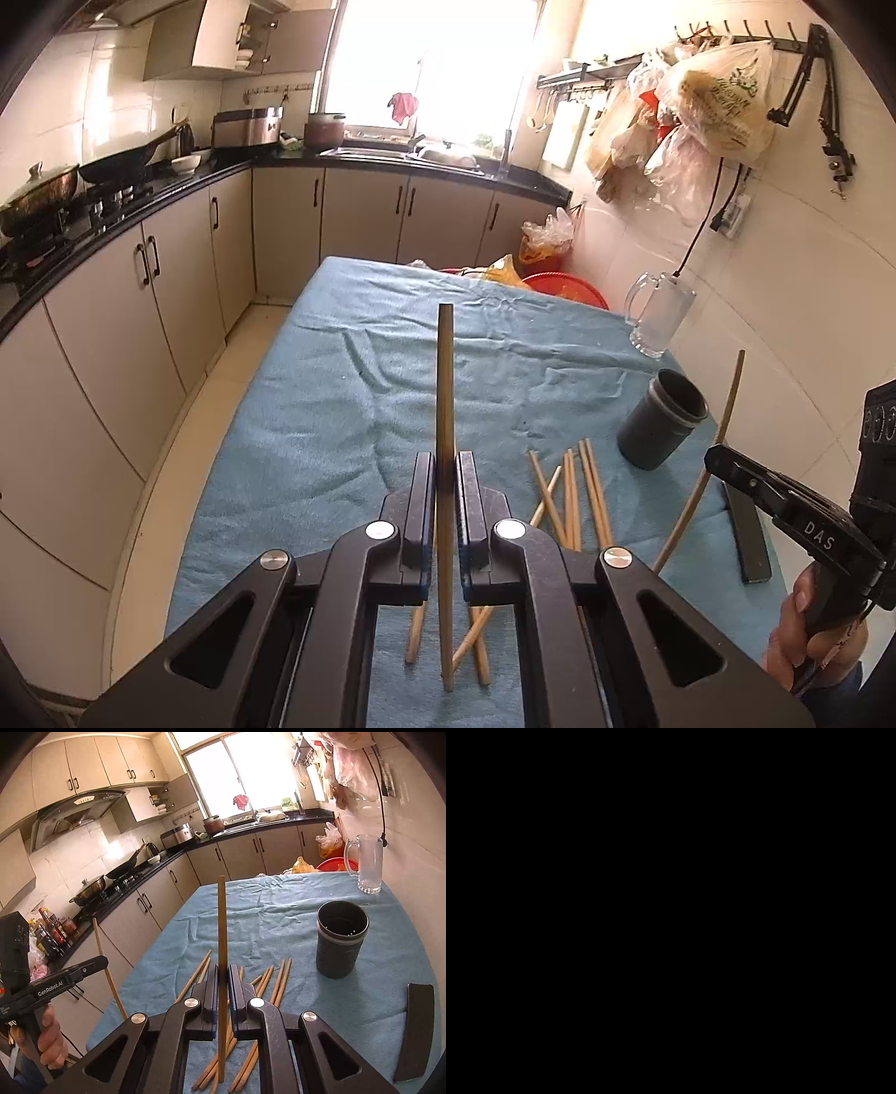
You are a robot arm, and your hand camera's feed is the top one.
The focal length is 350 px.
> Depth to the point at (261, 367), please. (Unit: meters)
Close to 0.350 m.
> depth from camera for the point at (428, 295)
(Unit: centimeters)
The point at (428, 295) sits about 54.7 cm away.
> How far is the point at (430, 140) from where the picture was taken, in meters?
Estimated at 1.439 m.
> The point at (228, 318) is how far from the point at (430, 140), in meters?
1.295 m or so.
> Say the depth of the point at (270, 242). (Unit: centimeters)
Estimated at 140.4 cm.
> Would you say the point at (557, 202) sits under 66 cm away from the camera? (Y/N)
N
